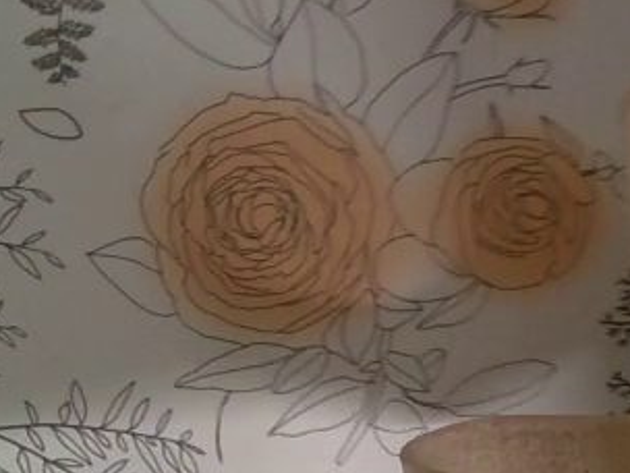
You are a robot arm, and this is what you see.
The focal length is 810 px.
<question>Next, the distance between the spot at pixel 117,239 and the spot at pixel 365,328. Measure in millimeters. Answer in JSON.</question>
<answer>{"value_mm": 42}</answer>
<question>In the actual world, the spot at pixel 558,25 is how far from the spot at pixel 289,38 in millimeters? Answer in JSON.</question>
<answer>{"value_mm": 45}</answer>
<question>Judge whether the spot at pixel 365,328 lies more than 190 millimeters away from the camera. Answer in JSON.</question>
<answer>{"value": false}</answer>
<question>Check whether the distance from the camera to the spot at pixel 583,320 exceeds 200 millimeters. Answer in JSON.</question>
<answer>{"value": false}</answer>
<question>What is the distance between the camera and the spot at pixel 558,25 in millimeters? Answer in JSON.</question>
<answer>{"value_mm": 135}</answer>
